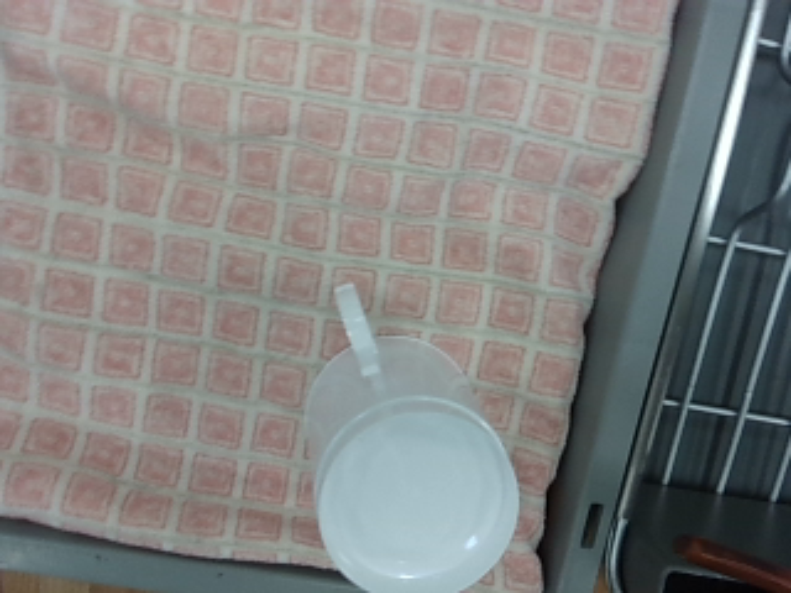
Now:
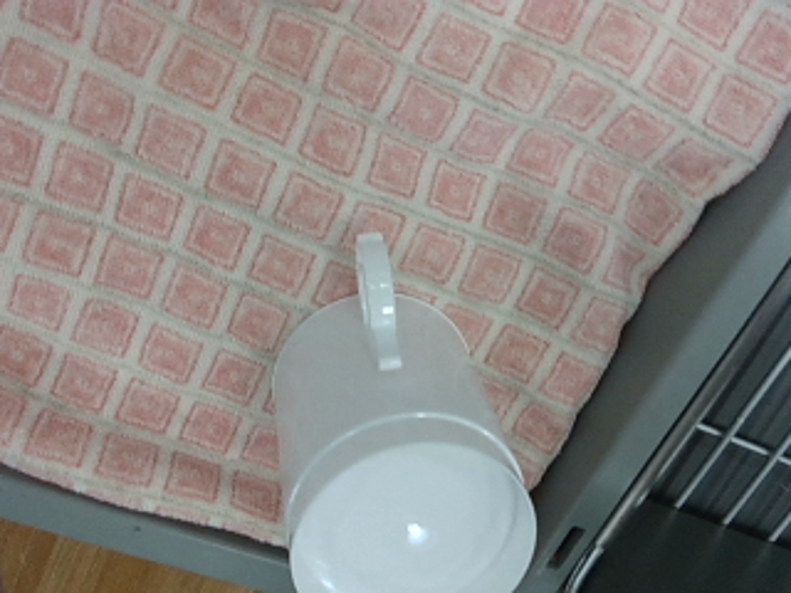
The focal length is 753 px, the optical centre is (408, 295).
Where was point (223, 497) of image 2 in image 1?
[285, 536]
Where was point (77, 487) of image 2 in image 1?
[166, 547]
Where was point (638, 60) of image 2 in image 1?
[519, 107]
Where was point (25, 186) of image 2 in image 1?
[87, 317]
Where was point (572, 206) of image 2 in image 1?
[507, 231]
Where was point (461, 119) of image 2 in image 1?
[398, 186]
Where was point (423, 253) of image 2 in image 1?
[398, 296]
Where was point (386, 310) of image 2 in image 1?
[364, 336]
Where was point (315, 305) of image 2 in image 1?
[324, 359]
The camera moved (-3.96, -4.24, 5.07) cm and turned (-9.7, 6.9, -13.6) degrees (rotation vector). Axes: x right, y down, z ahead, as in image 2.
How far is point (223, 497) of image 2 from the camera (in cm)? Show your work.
Same point in image 1: (285, 536)
Lens distortion: small
Corrected for the turn = (285, 536) rotated by (9.7, -6.9, 13.6) degrees = (158, 362)
Disparity in y = 362 − 497 = -135 px
Pixels from centre = 362 − 295 = 67 px
Depth = (focal length × move down − pixels from centre × move ahead) / disparity = (753 × (-4.24) − 67 × 5.07) / (-135) = (-3192.72 − 339.69) / (-135) = -3532.41 / (-135) = 26.2 cm
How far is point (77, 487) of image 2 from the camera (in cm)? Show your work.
Same point in image 1: (166, 547)
Lens distortion: small
Corrected for the turn = (166, 547) rotated by (9.7, -6.9, 13.6) degrees = (33, 347)
Disparity in y = 347 − 487 = -140 px
Pixels from centre = 347 − 295 = 52 px
Depth = (focal length × move down − pixels from centre × move ahead) / disparity = (753 × (-4.24) − 52 × 5.07) / (-140) = (-3192.72 − 263.64) / (-140) = -3456.36 / (-140) = 24.7 cm
